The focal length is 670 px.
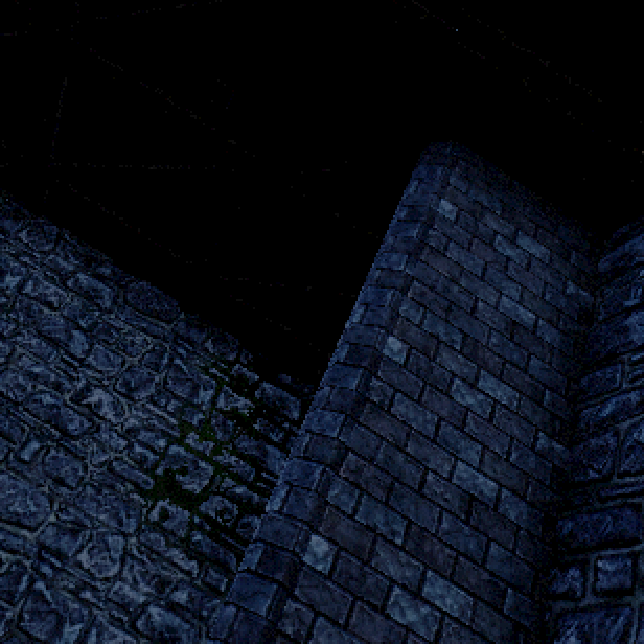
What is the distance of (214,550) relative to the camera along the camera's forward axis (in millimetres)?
10224

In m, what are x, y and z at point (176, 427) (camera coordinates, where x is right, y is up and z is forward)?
(-2.26, -1.49, 10.55)

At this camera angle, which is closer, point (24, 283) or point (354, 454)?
point (354, 454)

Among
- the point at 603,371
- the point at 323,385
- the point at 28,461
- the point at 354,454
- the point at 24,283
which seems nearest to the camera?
the point at 354,454

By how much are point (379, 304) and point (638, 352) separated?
1.92 metres

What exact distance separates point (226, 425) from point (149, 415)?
1.23m

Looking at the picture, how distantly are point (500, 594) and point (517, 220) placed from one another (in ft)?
10.00

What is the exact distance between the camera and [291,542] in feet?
14.4

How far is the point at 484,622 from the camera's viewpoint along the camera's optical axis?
4.69 m

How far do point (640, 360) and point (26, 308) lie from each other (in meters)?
8.45

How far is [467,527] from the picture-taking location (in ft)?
16.0

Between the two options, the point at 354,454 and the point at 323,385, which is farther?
the point at 323,385

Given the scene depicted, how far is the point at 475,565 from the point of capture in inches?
189

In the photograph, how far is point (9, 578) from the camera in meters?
9.02

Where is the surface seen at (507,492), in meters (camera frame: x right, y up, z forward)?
(1.25, -1.11, 5.10)

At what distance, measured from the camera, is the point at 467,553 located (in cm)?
481

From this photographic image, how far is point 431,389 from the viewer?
5.14 m

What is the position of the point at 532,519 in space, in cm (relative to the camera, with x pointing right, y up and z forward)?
(141, -128, 511)

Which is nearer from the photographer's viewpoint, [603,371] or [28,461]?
[603,371]

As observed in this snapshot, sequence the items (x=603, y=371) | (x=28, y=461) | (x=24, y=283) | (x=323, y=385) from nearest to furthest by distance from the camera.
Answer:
(x=323, y=385)
(x=603, y=371)
(x=28, y=461)
(x=24, y=283)

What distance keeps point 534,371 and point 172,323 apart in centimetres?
685

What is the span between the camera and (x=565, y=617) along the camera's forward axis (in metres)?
4.69

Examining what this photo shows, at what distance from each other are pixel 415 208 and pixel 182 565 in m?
6.53
